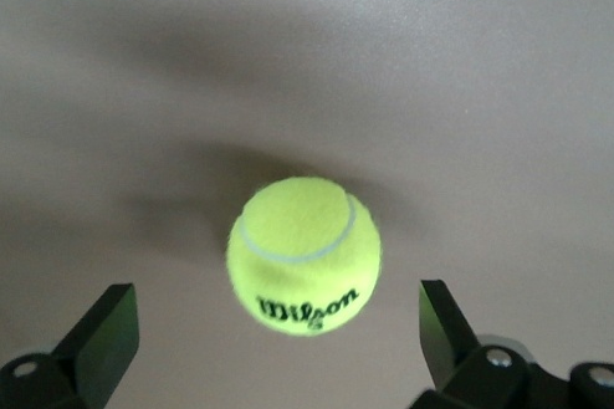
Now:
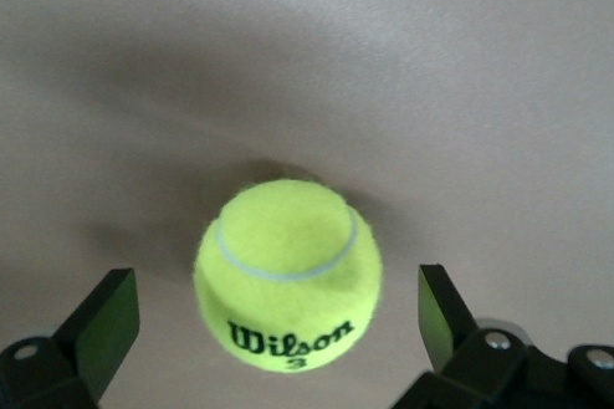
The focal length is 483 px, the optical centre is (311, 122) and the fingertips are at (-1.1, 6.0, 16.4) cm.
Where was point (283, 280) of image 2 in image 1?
[296, 261]
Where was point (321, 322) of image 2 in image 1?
[330, 292]
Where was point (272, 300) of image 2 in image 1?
[289, 278]
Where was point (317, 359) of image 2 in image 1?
[331, 322]
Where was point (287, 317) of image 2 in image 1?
[303, 290]
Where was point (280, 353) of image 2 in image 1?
[300, 319]
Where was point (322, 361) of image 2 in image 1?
[336, 323]
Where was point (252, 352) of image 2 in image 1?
[279, 320]
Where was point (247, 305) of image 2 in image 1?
[271, 283]
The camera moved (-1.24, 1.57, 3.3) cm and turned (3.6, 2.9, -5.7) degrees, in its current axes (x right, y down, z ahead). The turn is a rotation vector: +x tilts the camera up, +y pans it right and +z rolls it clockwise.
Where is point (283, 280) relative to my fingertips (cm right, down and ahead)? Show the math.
Match in image 1: (296, 261)
Lens distortion: small
Without the rotation = (296, 261) rotated by (-3.6, -2.9, 5.7) degrees = (255, 292)
Shift in x = 255 - 283 = -28 px
Pixels from centre = 255 - 311 = -56 px
Depth = (focal length · move right - pixels from centre · move ahead) / shift = (483 · (-1.24) - (-56) · 3.3) / (-28) = (-598.92 - (-184.8)) / (-28) = -414.12 / (-28) = 14.8 cm
Right of the camera = (x - centre x) · depth / focal length = (283 - 311) · 14.8 / 483 = -0.9 cm
Down from the camera = (y - centre y) · depth / focal length = (280 - 122) · 14.8 / 483 = 4.8 cm
From the fingertips = (right, down, depth) - fingertips = (-0.9, 4.8, 14.8) - (-1.1, 6.0, 16.4) = (0.2, -1.2, -1.6) cm
Would the fingertips close on that exact spot? maybe
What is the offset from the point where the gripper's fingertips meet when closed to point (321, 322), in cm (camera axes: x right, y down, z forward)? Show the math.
Match in image 1: (330, 292)
Lens distortion: small
Without the rotation = (330, 292) rotated by (-3.6, -2.9, 5.7) degrees = (287, 327)
Shift in x = 287 - 321 = -34 px
Pixels from centre = 287 - 311 = -24 px
Depth = (focal length · move right - pixels from centre · move ahead) / shift = (483 · (-1.24) - (-24) · 3.3) / (-34) = (-598.92 - (-79.2)) / (-34) = -519.72 / (-34) = 15.3 cm
Right of the camera = (x - centre x) · depth / focal length = (321 - 311) · 15.3 / 483 = 0.3 cm
Down from the camera = (y - centre y) · depth / focal length = (322 - 122) · 15.3 / 483 = 6.3 cm
From the fingertips = (right, down, depth) - fingertips = (0.3, 6.3, 15.3) - (-1.1, 6.0, 16.4) = (1.4, 0.3, -1.1) cm
Would the fingertips close on that exact spot? yes
